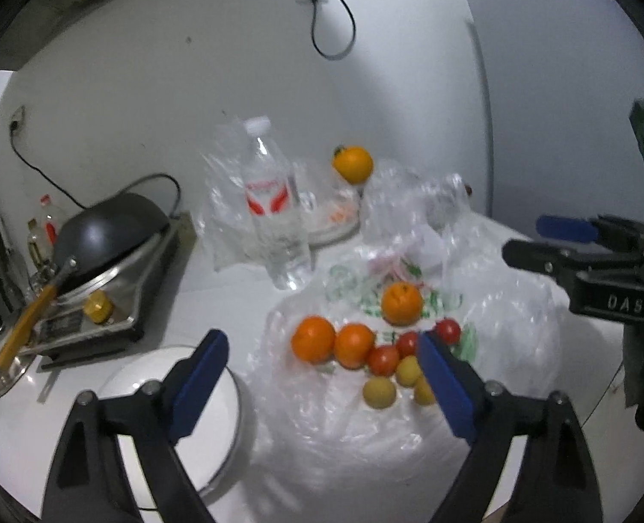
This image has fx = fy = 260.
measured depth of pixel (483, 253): 11.8 in
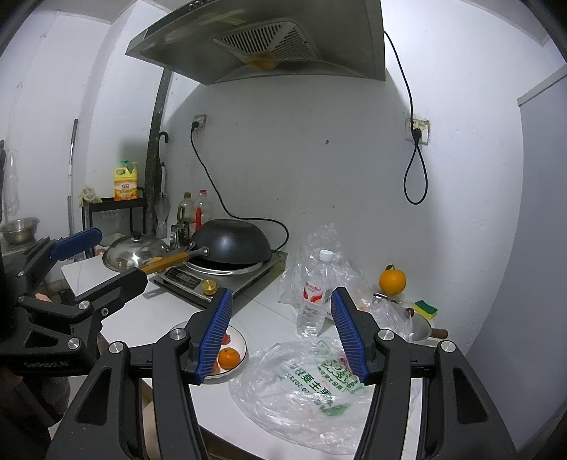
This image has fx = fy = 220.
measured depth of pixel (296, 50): 24.2 in
